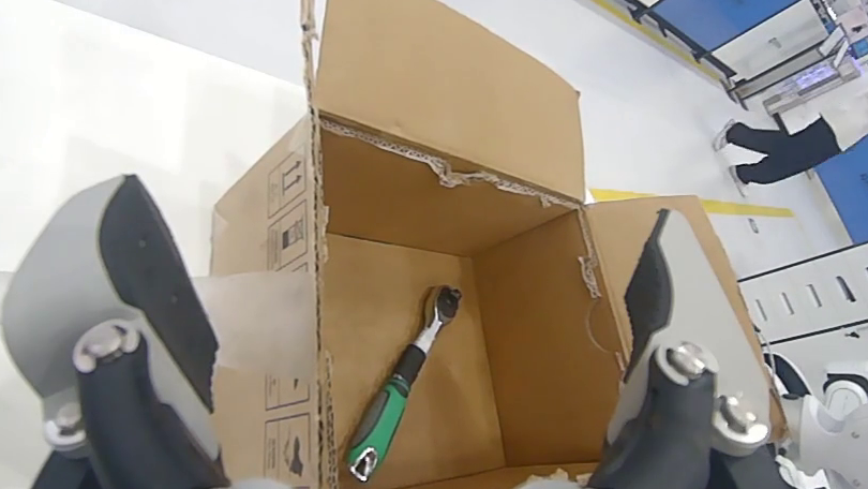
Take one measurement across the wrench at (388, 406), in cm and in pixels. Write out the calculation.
Actual size ~ 19.8 cm
Opposite edges: (353, 477), (449, 286)
Size in pixels = sqrt((449 - 353)**2 + (477 - 286)**2) = 214 px
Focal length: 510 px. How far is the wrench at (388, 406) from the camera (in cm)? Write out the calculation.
Distance from the camera = focal length * actual size / size in pixels = 510 * 19.8 / 214 = 47.2 cm
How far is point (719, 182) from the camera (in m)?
3.621
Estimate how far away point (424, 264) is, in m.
0.539
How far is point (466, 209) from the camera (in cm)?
47.4
